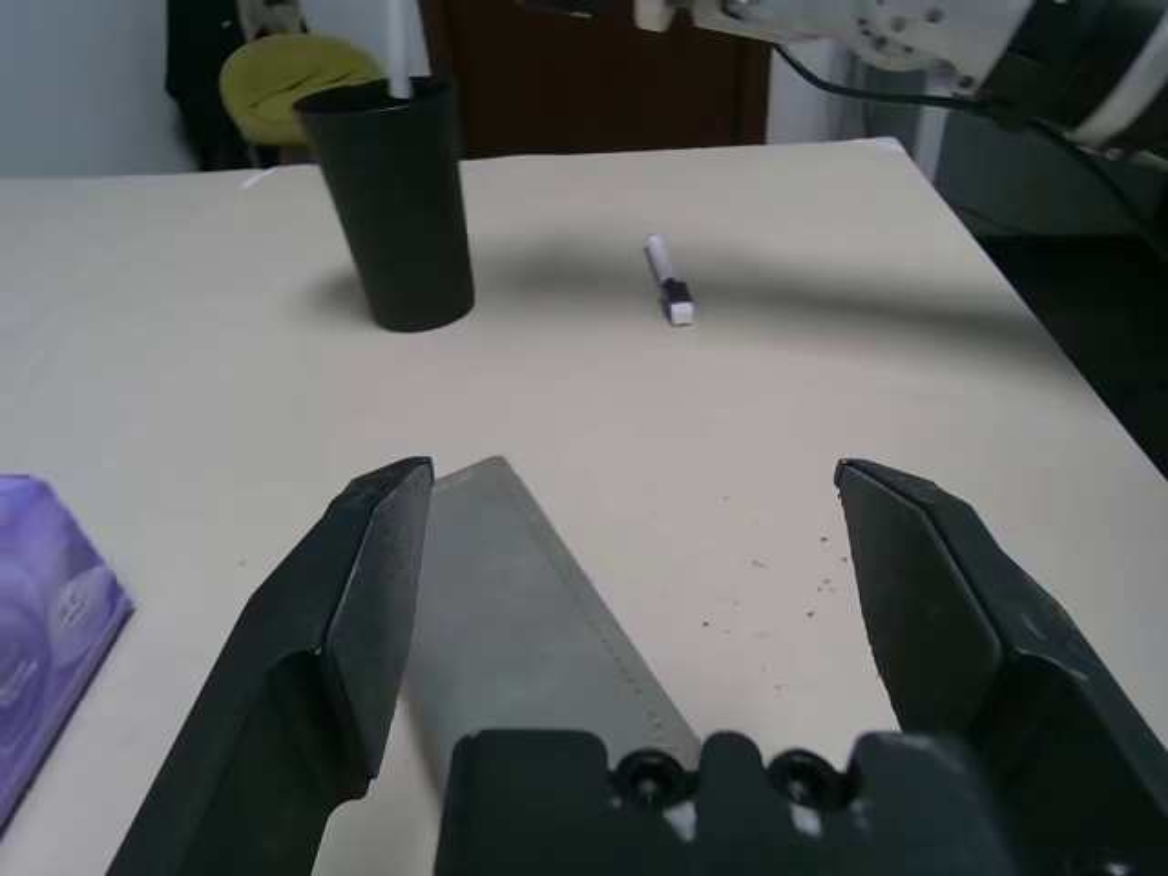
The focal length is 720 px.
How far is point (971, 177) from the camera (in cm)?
218.3
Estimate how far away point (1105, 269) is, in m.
2.10
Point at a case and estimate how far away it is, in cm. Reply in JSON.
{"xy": [528, 612], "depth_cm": 19.8}
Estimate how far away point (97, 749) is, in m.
0.20
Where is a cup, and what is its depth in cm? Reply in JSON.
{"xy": [393, 210], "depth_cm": 36.1}
